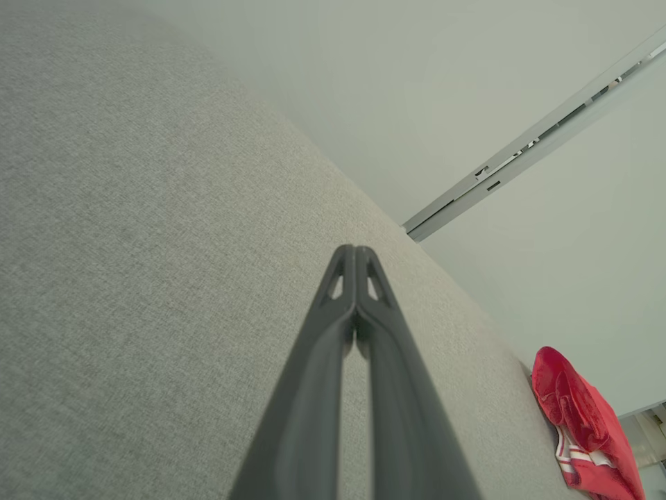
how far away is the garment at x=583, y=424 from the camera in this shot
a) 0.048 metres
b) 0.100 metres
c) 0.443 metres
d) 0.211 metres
c) 0.443 metres
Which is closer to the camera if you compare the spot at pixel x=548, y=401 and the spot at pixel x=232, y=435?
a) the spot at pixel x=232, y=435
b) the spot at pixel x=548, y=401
a) the spot at pixel x=232, y=435
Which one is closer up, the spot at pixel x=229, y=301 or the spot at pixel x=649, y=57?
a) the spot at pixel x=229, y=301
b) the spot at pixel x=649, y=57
a) the spot at pixel x=229, y=301
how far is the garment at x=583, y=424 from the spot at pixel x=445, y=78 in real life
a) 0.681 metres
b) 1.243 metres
a) 0.681 metres
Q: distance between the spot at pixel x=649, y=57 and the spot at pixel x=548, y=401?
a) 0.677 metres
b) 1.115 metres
a) 0.677 metres
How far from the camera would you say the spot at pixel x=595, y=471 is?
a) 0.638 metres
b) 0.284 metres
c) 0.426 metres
c) 0.426 metres
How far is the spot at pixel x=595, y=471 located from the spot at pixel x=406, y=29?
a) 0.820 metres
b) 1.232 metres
a) 0.820 metres
